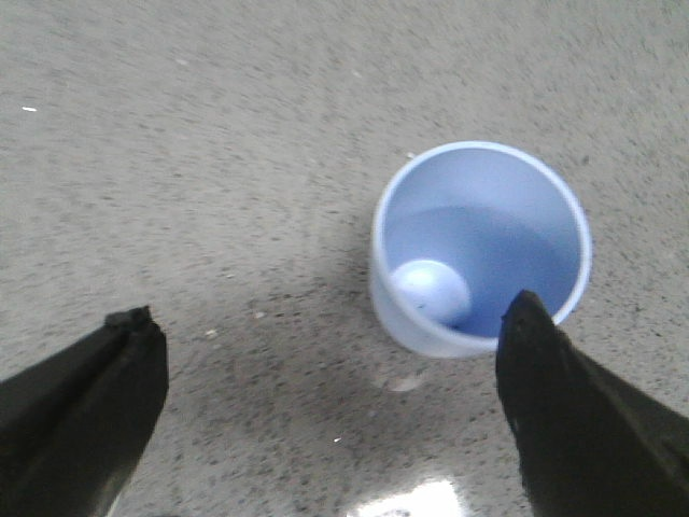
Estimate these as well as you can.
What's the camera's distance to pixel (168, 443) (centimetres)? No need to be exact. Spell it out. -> twenty-six centimetres
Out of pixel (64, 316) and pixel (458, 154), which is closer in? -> pixel (458, 154)
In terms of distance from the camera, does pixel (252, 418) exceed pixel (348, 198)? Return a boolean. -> false
